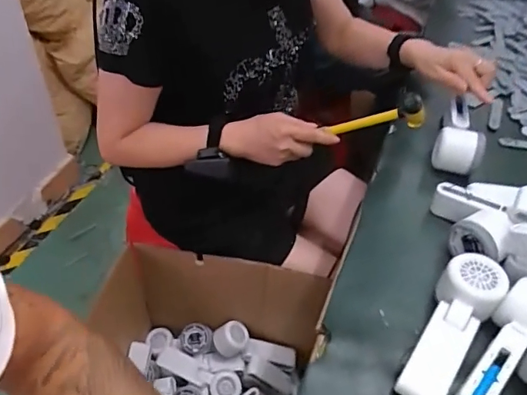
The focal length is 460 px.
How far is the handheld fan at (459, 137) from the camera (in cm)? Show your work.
Edges: (464, 98), (440, 172)
Real size ≈ 10.9 cm
Size in the image = √((464 − 440)² + (172 − 98)²) = 78 px
Distance from the camera = focal length × real size / size in the image = 460 × 10.9 / 78 = 64.3 cm
